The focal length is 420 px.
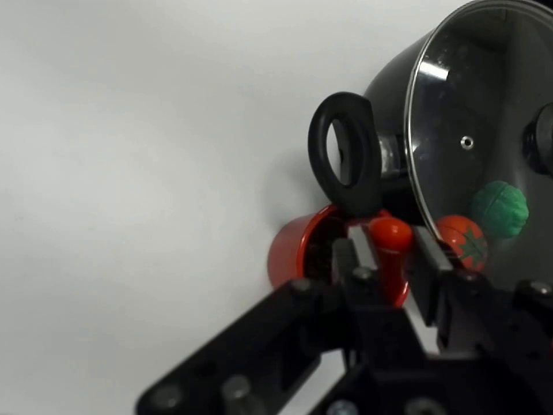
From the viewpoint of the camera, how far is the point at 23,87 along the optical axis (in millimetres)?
308

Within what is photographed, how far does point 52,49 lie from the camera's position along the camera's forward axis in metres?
0.317

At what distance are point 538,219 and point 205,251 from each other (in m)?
0.329

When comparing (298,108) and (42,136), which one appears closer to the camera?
(42,136)

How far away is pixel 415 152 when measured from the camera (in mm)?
286

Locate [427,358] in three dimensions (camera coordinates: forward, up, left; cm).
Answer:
(8.6, -3.2, -3.2)

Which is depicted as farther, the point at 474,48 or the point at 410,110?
the point at 474,48

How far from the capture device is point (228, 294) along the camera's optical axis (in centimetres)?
34.0

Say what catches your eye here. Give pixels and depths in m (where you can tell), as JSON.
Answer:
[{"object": "red cup", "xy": [288, 256]}, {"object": "handle", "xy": [344, 151], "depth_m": 0.277}]

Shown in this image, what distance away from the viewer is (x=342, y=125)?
26.8 cm

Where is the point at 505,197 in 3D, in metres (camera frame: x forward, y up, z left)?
(0.394, 0.009, -0.222)

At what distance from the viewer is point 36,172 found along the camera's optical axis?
1.003ft

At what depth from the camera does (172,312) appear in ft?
1.067

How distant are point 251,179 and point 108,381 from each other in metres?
0.181

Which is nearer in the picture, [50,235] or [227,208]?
[50,235]

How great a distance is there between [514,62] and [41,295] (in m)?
0.434

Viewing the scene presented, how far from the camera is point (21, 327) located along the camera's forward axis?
29.4 centimetres

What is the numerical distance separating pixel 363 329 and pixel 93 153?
278 mm
